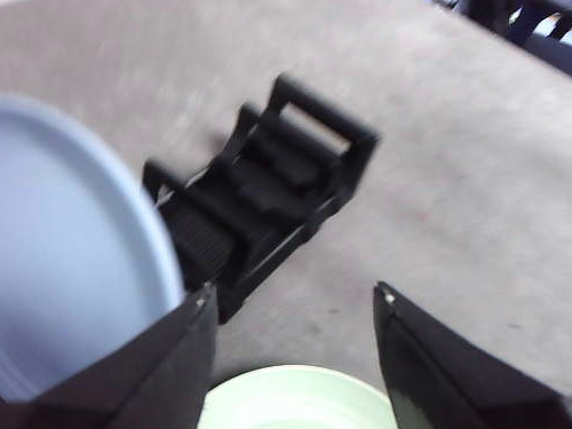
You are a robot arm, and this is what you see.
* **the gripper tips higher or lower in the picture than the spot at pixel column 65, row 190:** lower
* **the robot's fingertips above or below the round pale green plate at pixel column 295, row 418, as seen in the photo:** above
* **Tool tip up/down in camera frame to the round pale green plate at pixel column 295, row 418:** down
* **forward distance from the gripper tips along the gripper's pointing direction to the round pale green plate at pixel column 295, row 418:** 16.3 centimetres
